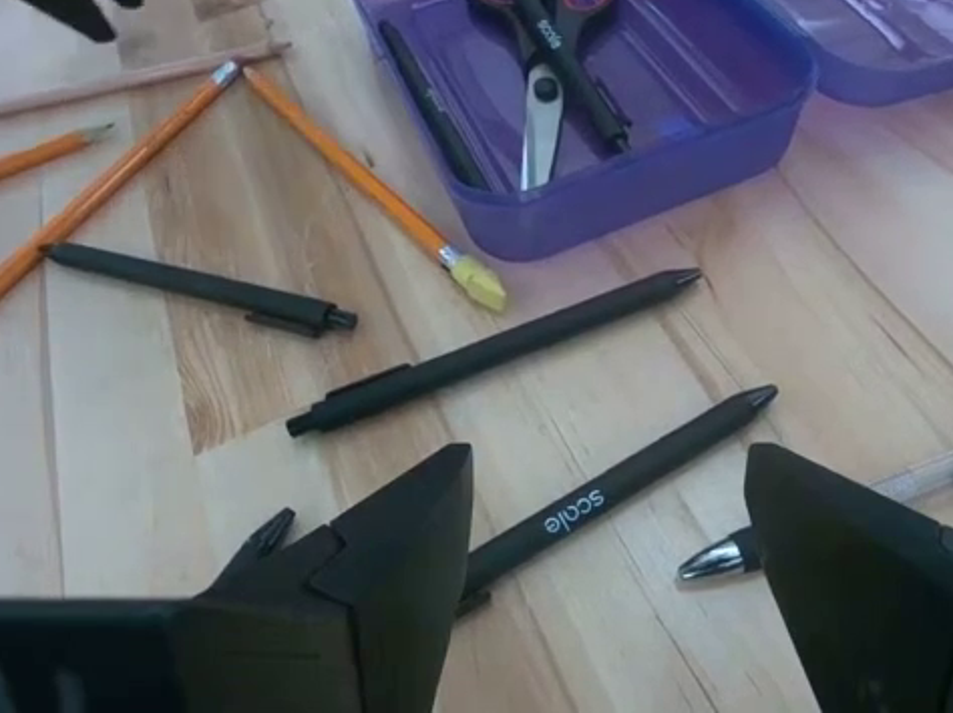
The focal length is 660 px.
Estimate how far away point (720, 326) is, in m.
0.219
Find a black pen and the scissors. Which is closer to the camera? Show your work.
Black pen: at (397, 384), depth ~ 20.9 cm
Scissors: at (543, 101), depth ~ 27.7 cm
Depths: 20.9 < 27.7
Closer to the camera: black pen
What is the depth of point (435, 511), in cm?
8.0
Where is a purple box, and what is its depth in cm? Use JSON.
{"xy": [710, 59], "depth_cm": 28.2}
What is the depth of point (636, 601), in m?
0.176
